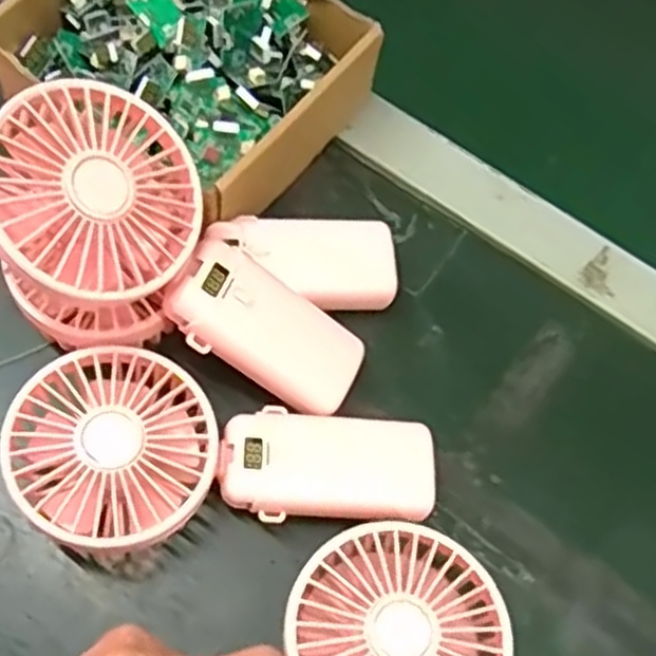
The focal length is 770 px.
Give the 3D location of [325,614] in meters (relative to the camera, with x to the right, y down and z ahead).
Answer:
(-0.001, 0.114, 0.297)

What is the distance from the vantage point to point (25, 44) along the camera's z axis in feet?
1.329

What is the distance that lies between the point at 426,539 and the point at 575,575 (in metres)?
0.091

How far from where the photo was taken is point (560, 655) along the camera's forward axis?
13.42 inches

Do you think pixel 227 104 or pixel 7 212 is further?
pixel 227 104

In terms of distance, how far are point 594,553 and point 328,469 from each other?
0.137 m

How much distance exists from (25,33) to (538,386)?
12.74 inches

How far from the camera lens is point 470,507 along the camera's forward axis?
36.6 cm

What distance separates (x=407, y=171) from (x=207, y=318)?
168 mm

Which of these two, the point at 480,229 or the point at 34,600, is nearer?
the point at 34,600

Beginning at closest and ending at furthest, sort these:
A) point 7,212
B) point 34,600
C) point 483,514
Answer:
point 7,212 < point 34,600 < point 483,514

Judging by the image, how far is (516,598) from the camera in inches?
13.63

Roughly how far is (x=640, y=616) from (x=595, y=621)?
0.069 ft

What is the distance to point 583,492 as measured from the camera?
380 mm

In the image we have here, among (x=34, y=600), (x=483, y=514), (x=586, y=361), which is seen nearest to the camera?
(x=34, y=600)

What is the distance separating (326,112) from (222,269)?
0.127 meters

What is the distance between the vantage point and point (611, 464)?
1.272 ft

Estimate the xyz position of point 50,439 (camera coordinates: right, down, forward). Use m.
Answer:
(-0.116, 0.047, 0.313)

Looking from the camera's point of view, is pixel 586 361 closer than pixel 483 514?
No

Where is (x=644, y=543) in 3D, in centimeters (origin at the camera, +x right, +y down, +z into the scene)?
(15.1, 10.3, 36.9)

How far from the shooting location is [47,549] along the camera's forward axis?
1.081 ft

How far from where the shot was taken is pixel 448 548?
31.4 cm

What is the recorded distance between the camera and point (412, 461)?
0.345 m
